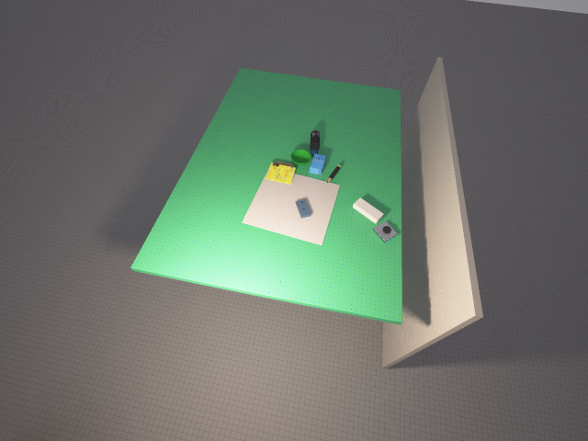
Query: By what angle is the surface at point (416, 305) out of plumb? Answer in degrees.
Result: 0°.
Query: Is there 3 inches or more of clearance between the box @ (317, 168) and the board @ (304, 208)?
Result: Yes.
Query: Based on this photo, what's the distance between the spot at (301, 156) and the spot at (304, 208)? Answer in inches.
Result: 12 inches.
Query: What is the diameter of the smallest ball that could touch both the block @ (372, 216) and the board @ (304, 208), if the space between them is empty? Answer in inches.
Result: 7 inches.
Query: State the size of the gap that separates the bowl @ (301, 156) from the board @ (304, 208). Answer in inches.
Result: 7 inches.
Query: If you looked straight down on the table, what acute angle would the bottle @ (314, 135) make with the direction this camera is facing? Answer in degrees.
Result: 1°.
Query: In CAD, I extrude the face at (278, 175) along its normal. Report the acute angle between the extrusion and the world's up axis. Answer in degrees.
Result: 11°.
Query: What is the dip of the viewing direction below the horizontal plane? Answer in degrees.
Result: 56°.
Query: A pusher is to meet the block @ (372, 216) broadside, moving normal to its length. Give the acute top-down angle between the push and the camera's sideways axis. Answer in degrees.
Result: 49°.
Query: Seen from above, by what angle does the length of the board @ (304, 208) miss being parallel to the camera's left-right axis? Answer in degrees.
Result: 73°.
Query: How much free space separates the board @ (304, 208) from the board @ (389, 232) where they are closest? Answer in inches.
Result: 9 inches.
